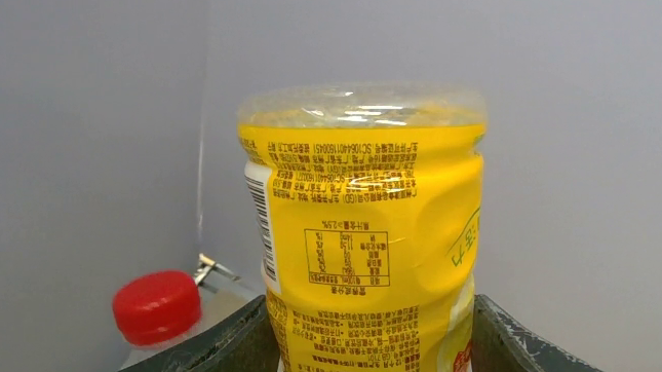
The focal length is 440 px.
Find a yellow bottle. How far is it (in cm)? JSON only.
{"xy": [368, 289], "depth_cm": 10.1}
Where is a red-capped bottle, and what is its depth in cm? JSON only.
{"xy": [156, 306], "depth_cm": 17.0}
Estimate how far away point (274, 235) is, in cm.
10.1
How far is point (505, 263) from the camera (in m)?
0.43
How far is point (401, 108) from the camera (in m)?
0.10
